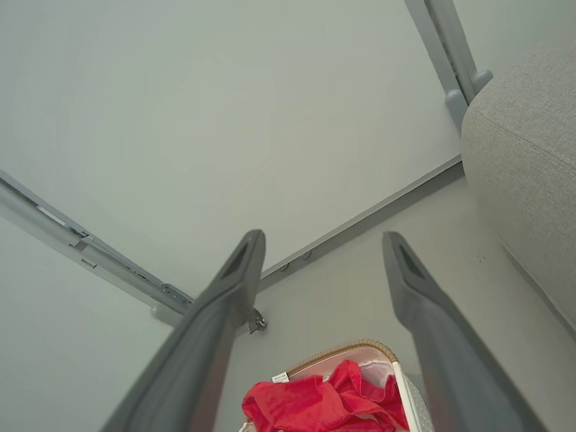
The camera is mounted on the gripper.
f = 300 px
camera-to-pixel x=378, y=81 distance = 62.5 centimetres
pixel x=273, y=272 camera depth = 104.4 centimetres
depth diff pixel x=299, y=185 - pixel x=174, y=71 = 14.3 centimetres
